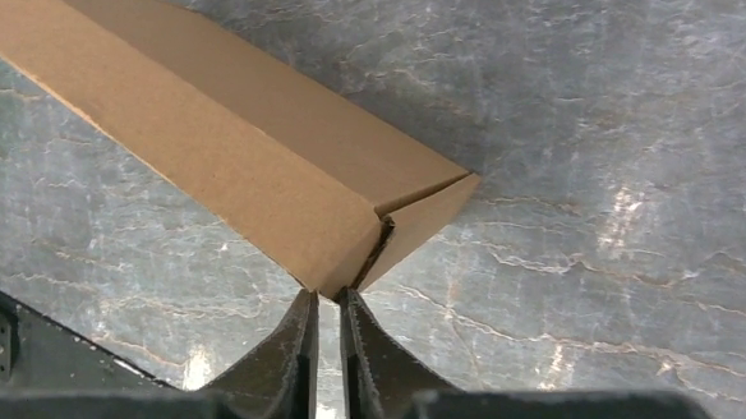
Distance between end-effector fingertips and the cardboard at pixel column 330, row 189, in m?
0.033 m

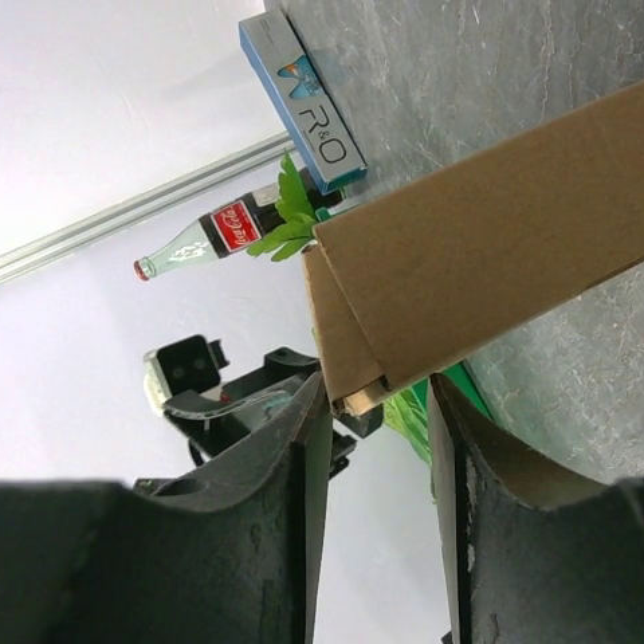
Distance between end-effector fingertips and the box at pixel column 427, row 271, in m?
0.056 m

